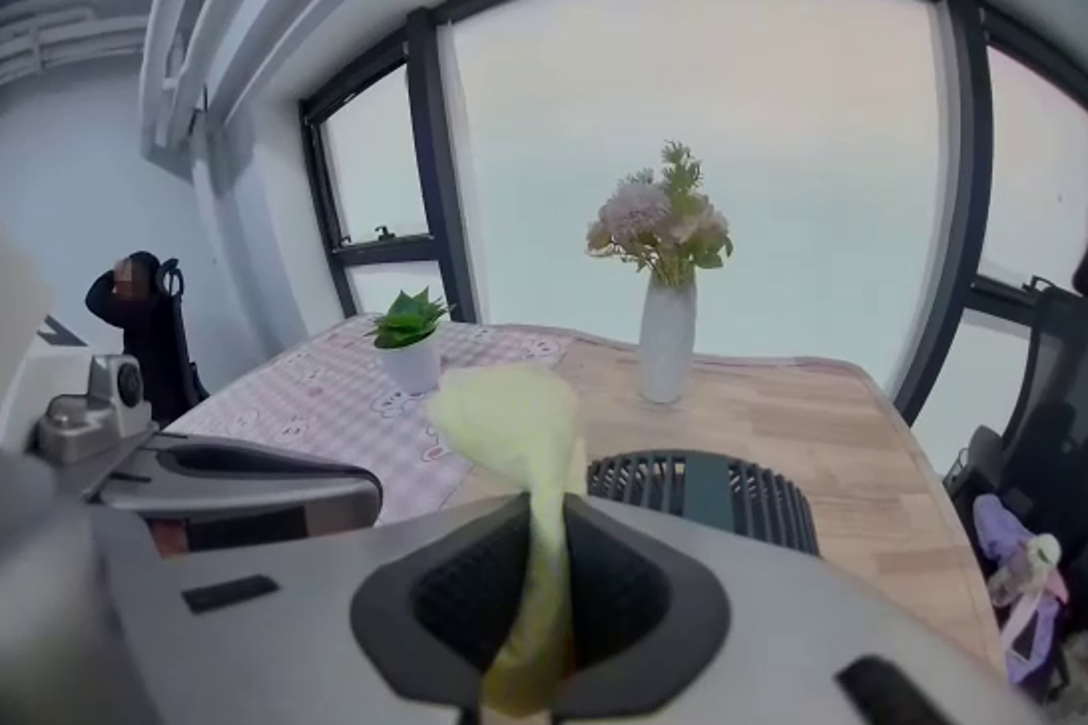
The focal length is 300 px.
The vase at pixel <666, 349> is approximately 2.7 inches in width.
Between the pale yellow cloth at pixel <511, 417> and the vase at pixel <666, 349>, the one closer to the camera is the pale yellow cloth.
